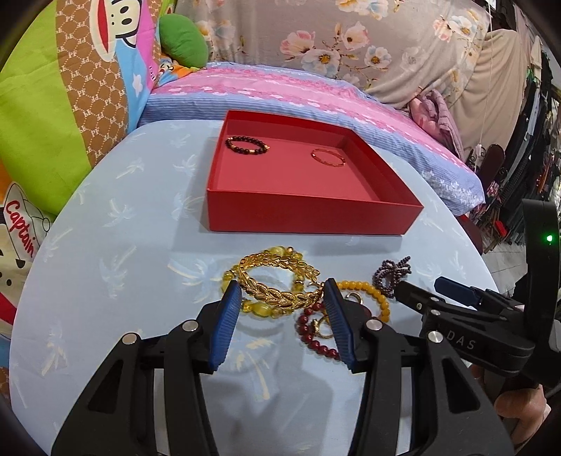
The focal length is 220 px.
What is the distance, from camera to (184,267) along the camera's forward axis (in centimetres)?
16.8

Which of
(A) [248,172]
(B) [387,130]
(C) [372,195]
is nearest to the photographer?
(A) [248,172]

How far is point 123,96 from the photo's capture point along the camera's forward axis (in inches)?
10.56

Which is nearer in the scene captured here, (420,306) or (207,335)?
(207,335)

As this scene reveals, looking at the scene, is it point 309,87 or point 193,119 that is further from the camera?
point 309,87

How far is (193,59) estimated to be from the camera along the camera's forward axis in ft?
2.132

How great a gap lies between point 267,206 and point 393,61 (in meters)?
1.361

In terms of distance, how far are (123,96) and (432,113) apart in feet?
4.316

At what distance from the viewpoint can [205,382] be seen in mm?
110

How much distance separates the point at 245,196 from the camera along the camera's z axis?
0.171 m

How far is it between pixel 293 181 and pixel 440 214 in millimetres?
289

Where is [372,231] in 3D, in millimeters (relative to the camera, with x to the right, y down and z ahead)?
(105, 4, 233)

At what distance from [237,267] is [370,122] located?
2.038 ft

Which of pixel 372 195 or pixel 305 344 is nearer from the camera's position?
pixel 305 344

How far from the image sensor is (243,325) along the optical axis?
5.76 inches

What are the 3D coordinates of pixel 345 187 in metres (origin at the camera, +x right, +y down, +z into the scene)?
(0.094, -0.058, 0.300)

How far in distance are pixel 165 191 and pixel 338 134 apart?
0.323 metres

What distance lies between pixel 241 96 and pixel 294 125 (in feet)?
0.655

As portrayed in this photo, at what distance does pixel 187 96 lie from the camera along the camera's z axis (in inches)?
15.97

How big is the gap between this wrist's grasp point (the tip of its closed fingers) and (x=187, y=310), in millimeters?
77

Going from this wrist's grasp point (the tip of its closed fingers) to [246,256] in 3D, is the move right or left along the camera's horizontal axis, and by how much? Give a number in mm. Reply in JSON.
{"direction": "left", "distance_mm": 29}

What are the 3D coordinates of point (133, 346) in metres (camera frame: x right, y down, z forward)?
(-0.056, 0.045, 0.059)

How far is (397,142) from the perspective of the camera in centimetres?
51.7

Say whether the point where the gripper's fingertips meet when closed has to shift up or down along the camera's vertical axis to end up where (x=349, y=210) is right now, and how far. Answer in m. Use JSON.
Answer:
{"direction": "up", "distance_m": 0.052}

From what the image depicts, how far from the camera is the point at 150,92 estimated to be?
412 mm

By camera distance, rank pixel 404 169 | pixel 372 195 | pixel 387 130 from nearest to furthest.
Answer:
pixel 372 195
pixel 404 169
pixel 387 130

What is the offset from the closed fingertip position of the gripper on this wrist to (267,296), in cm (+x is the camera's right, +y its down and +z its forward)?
(-1.0, 1.6, 2.5)
